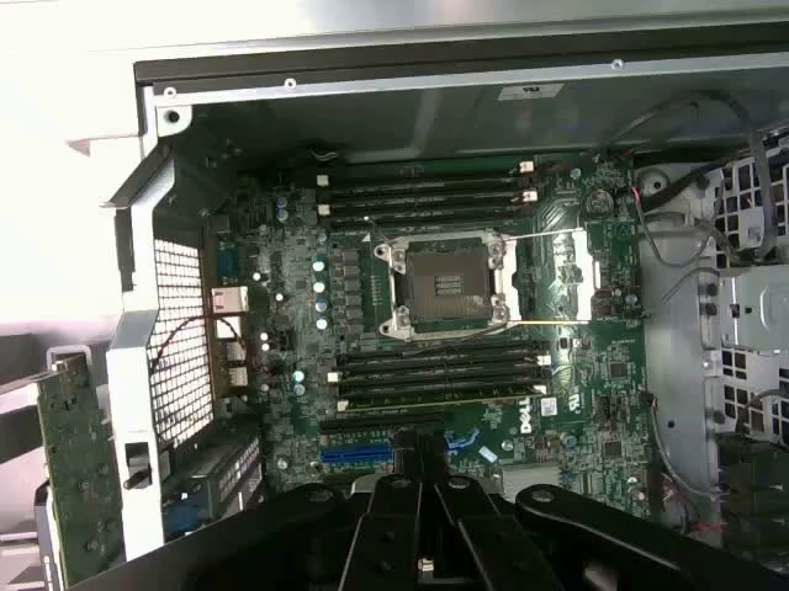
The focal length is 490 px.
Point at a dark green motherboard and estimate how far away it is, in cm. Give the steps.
Location: (456, 298)
Opposite edges: (247, 350), (641, 332)
Apparent size = √((641 − 247)² + (350 − 332)²) = 394 px
Physical size ≈ 28.9 cm
Distance from the camera = focal length × physical size ÷ apparent size = 490 × 28.9 ÷ 394 = 35.9 cm
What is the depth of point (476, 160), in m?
0.349
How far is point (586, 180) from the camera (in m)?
0.355
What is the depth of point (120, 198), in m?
0.209
